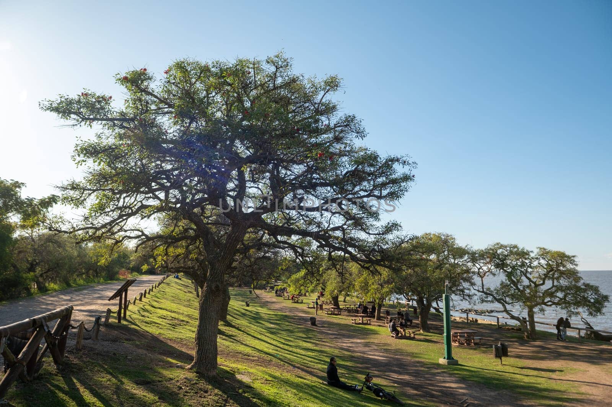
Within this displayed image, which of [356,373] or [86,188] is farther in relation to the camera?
[356,373]

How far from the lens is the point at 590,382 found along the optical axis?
14922mm

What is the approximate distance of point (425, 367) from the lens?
57.5 ft

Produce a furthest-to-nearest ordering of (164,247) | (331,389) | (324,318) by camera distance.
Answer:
(324,318) → (164,247) → (331,389)

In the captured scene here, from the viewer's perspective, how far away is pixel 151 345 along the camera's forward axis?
12.3 meters

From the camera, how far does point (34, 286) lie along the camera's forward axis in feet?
104

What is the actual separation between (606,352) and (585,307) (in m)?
5.66

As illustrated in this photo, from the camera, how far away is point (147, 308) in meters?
20.0

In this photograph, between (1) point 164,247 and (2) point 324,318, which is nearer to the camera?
(1) point 164,247

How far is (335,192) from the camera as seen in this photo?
10.7 m

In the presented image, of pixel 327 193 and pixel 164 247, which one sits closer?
pixel 327 193

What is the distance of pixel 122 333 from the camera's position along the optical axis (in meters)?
12.8

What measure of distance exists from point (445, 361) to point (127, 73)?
18751 mm

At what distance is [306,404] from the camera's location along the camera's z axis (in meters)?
9.62

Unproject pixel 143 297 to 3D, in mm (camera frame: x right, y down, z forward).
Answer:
(-11242, 6541, 24062)

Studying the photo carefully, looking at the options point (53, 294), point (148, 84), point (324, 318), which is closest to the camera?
point (148, 84)

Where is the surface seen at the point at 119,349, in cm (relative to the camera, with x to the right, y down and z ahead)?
(-562, 441, 1047)

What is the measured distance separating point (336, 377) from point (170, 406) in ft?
22.8

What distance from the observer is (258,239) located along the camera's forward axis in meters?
12.5

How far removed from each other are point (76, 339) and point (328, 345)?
15.9 m

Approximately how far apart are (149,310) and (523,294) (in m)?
27.3

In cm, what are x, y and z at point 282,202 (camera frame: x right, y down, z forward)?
(-70, -2, 1039)

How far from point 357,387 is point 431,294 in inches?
668
